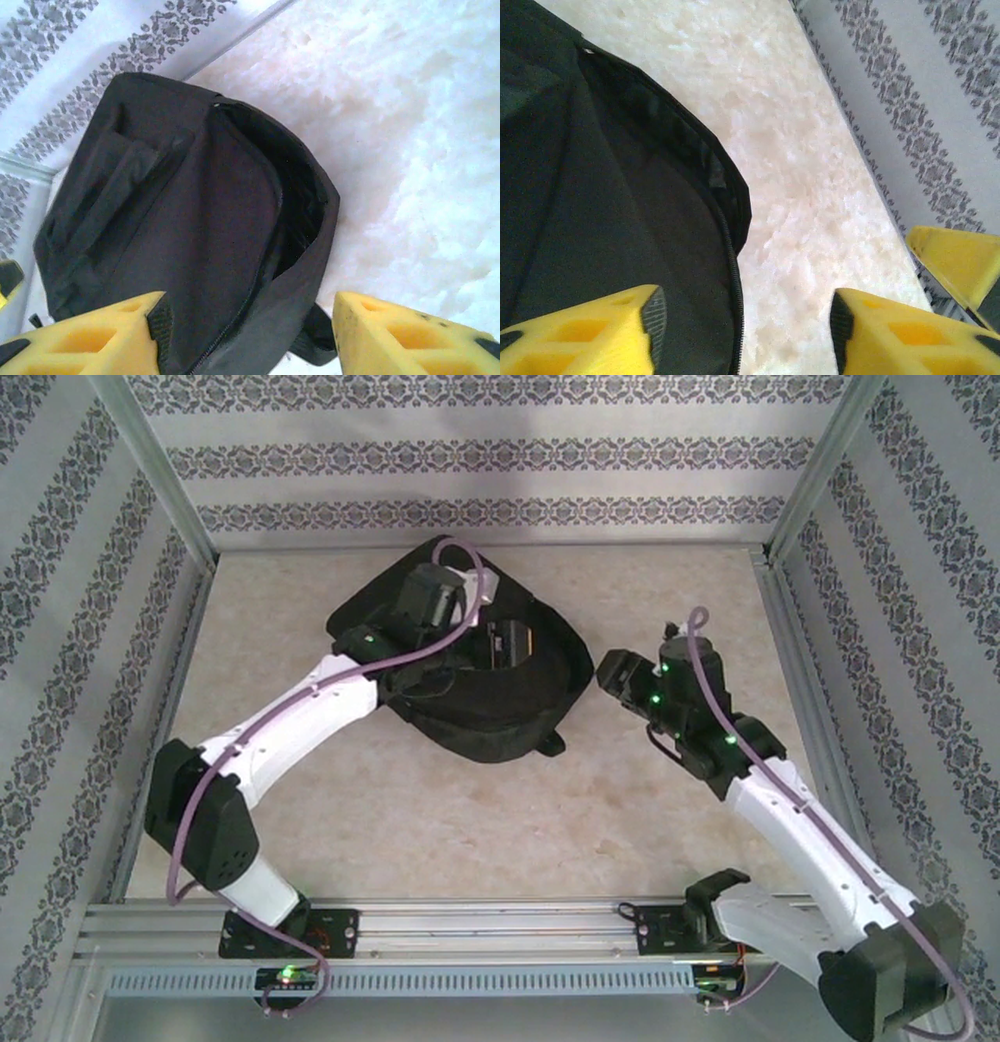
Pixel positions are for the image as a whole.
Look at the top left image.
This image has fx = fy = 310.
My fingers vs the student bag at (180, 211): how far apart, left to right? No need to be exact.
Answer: Left: 68 mm
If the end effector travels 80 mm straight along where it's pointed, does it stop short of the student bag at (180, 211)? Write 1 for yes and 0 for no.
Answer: 1
